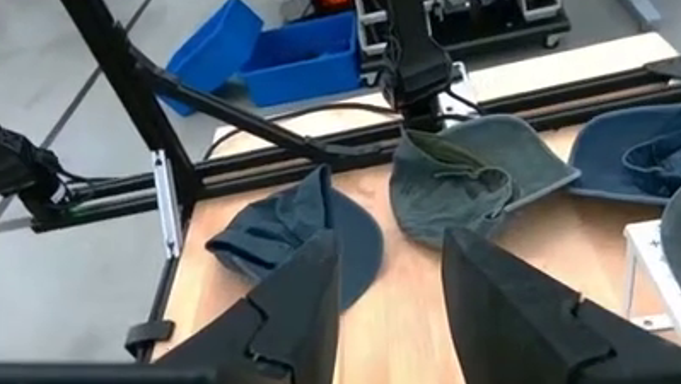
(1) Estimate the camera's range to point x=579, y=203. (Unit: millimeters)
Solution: 648 millimeters.
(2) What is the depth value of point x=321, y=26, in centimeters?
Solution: 266.7 centimeters.
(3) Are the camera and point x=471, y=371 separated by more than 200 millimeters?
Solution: Nope.
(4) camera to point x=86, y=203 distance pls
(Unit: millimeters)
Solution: 899 millimeters.
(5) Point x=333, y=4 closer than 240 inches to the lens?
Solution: Yep.
